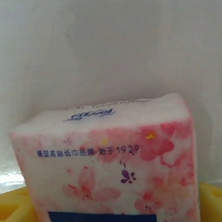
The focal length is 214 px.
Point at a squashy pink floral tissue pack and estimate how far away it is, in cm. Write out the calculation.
Location: (111, 165)
Edge pixels: (25, 179), (195, 169)
Span in the image = √((195 - 25)² + (179 - 169)²) = 170 px
Real span ≈ 4.8 cm
Depth = focal length · real span / span in the image = 214 · 4.8 / 170 = 6.0 cm
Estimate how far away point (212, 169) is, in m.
0.095
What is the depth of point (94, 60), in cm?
7.6
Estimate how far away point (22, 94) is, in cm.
8.0
